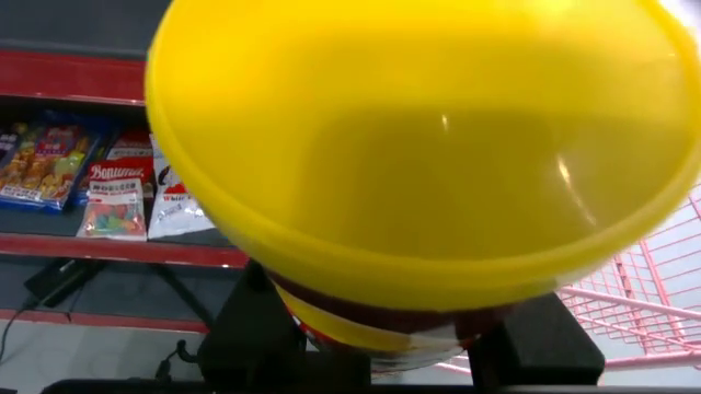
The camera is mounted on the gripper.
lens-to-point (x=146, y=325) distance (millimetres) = 1028
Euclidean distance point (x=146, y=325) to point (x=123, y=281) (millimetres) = 144
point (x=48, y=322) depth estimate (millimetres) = 1024
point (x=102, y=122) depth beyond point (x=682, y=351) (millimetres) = 256
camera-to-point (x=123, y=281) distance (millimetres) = 1048
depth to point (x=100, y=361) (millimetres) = 1028
